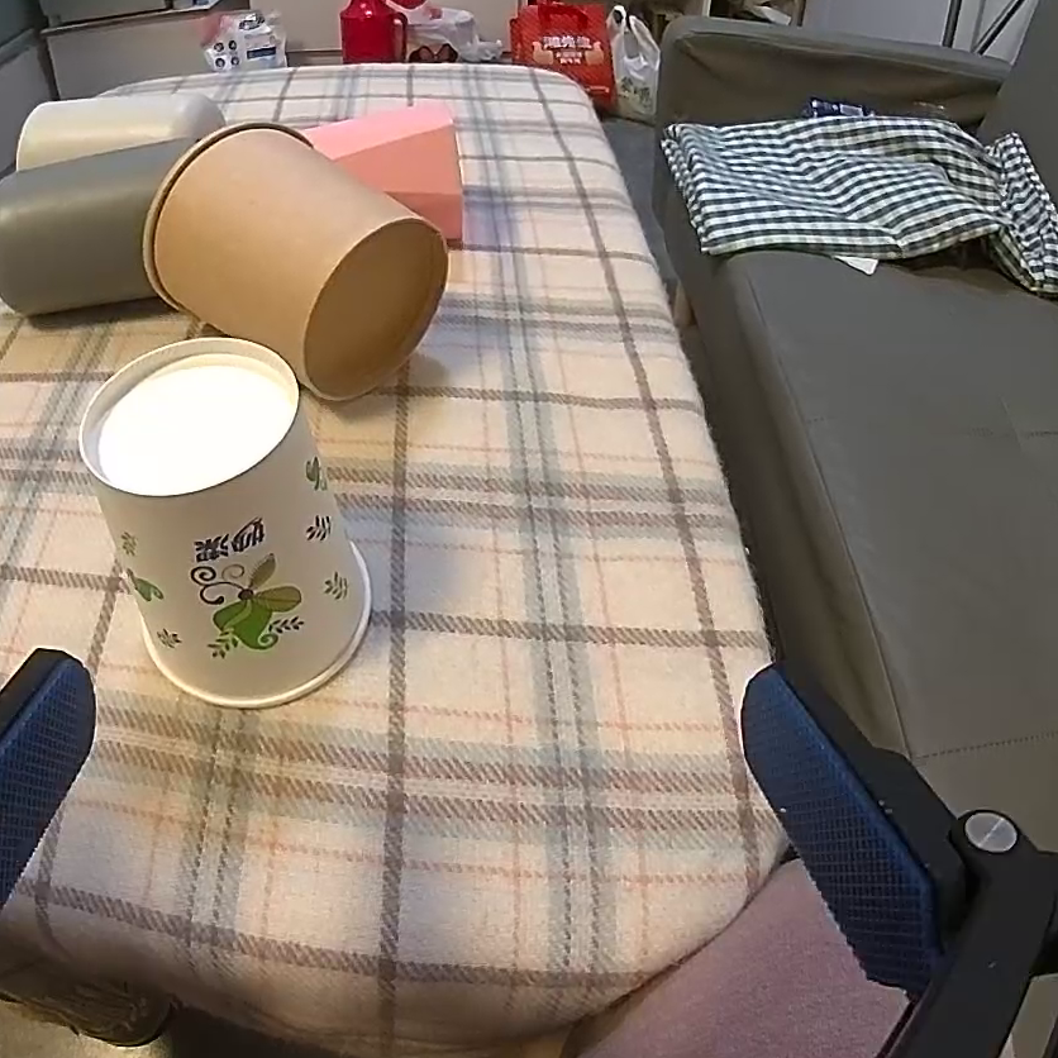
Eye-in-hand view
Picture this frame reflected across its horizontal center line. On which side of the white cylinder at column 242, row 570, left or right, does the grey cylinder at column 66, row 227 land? left
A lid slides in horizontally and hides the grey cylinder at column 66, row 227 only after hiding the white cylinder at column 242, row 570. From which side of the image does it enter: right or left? right
